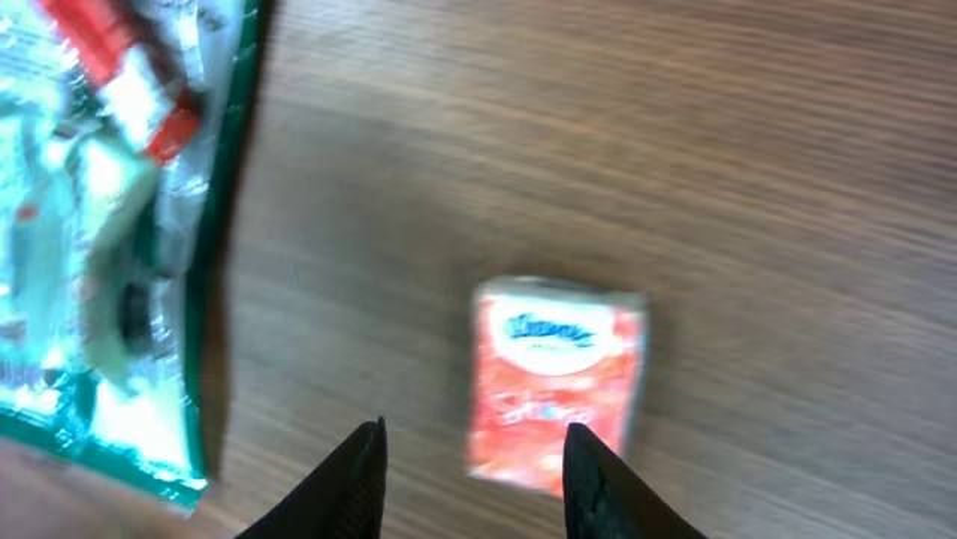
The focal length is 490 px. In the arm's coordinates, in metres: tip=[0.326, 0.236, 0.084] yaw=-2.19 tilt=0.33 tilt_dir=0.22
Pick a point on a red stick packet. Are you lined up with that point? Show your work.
Red stick packet: pixel (559, 331)
Going straight down, the gripper lands at: (524, 334)
Gap right in the image: about 0.011 m
Gap up in the image: about 0.002 m
Image right, in the arm's axes = (cos(yaw), sin(yaw)) = (cos(-2.19), sin(-2.19)) = (-0.580, -0.814)
Image up, in the arm's axes = (-sin(yaw), cos(yaw)) = (0.814, -0.580)
Move = gap right * image right + gap up * image up = 0.011 * (-0.580, -0.814) + 0.002 * (0.814, -0.580) = (-0.005, -0.010) m
New position = tip + move = (0.326, 0.236) + (-0.005, -0.010) = (0.321, 0.226) m
Length of the move = sqrt((-0.005)^2 + (-0.010)^2) = 0.011 m
Lined up (within 0.02 m)? 0.011 < 0.02, so yes
